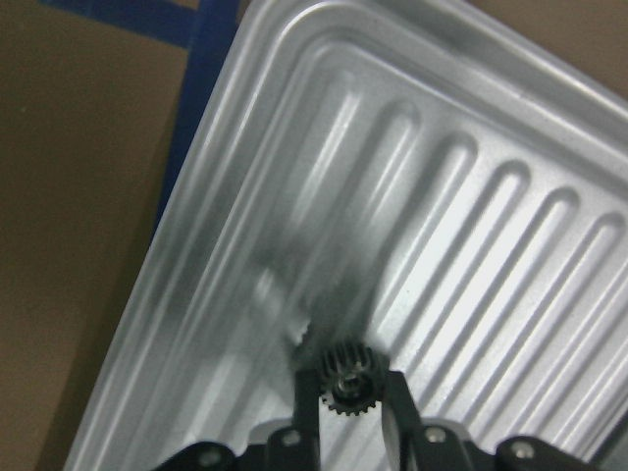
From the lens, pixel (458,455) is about 10.5 centimetres away.
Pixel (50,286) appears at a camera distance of 13.6 centimetres.
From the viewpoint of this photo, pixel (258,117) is 12.7 centimetres away.
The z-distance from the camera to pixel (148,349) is 14.5 centimetres.
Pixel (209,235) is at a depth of 13.6 centimetres.
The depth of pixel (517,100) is 13.4 centimetres.
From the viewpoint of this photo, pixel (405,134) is 13.3 centimetres away.
